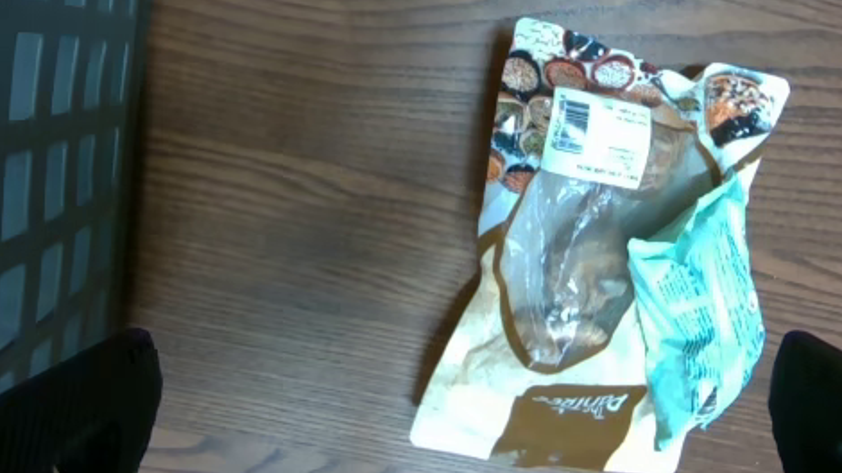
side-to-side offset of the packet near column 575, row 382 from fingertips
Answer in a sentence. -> The sideways correction needed to align the end effector with the packet near column 575, row 382 is 61 millimetres right.
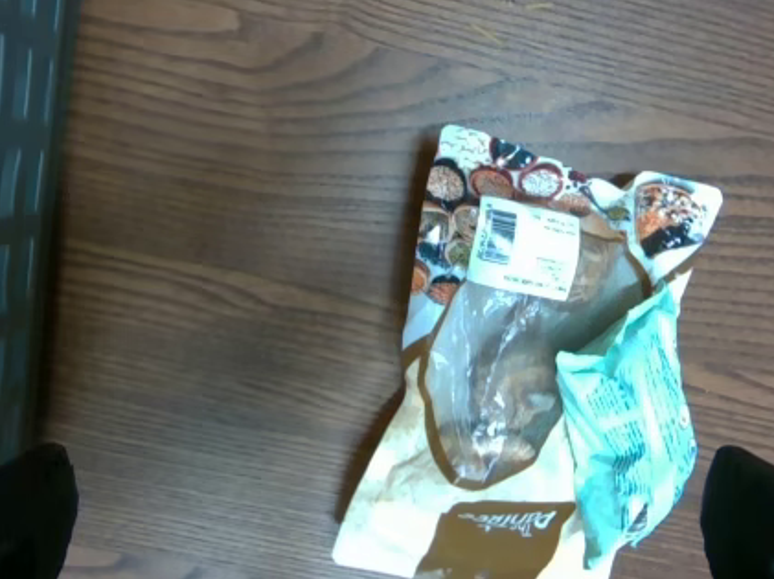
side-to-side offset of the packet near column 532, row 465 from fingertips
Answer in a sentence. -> The sideways correction needed to align the end effector with the packet near column 532, row 465 is 74 millimetres right.
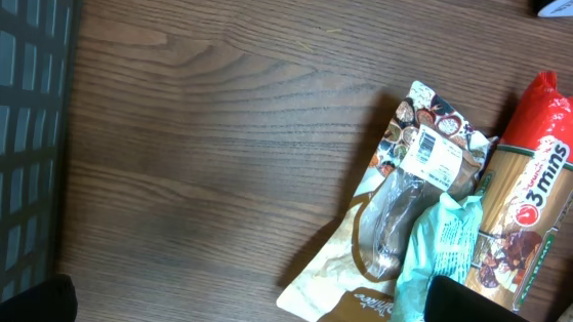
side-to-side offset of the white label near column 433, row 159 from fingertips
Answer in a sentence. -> The sideways correction needed to align the end effector with the white label near column 433, row 159 is 151 millimetres right.
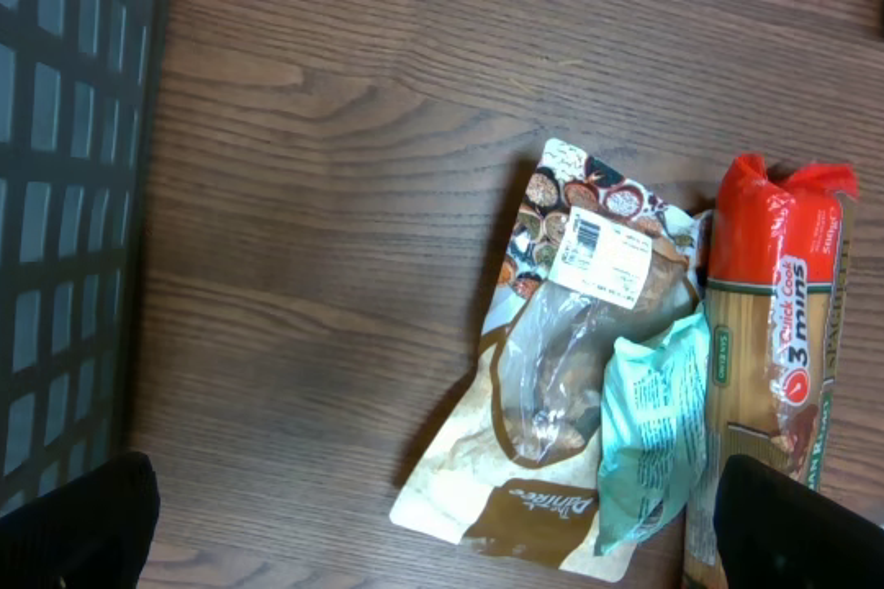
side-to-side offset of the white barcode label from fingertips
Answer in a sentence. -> The sideways correction needed to align the end effector with the white barcode label is 89 millimetres right.
